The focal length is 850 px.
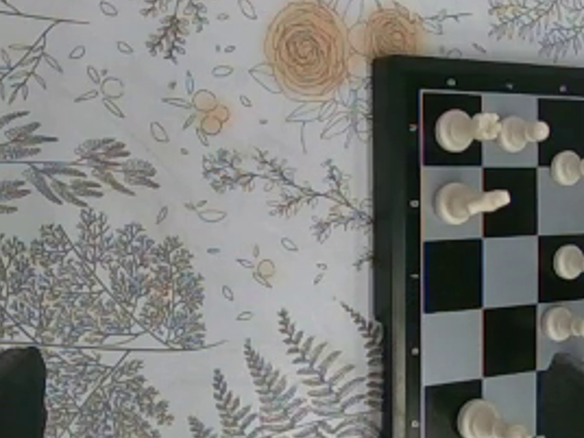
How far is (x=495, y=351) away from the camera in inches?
15.05

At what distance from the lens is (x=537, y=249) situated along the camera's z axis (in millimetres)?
391

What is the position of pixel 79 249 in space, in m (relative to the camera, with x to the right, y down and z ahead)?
(-0.079, 0.012, 0.318)

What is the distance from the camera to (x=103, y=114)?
0.322m

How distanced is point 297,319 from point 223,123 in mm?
87

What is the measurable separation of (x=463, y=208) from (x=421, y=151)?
0.030 meters

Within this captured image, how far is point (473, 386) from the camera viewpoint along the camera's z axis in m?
0.377

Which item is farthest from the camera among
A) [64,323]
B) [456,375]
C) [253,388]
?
[456,375]

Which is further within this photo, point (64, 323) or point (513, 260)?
point (513, 260)

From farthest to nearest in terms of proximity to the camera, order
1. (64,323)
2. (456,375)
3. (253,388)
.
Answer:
(456,375), (253,388), (64,323)

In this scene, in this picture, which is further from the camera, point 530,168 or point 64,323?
point 530,168

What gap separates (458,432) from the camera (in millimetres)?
374

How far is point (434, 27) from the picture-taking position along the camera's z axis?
0.385 m

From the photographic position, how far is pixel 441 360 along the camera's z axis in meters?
0.369

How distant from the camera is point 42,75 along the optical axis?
0.312 m

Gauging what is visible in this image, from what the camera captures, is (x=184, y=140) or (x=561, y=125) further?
(x=561, y=125)

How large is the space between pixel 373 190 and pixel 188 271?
9.0cm

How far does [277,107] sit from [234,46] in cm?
3.0

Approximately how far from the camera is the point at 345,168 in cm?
36.6

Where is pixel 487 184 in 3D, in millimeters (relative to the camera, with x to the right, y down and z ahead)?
(87, -15, 378)

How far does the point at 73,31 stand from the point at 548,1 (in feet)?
0.749

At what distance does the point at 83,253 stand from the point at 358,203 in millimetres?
120

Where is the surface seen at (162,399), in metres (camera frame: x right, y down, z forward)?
(-0.051, 0.072, 0.333)
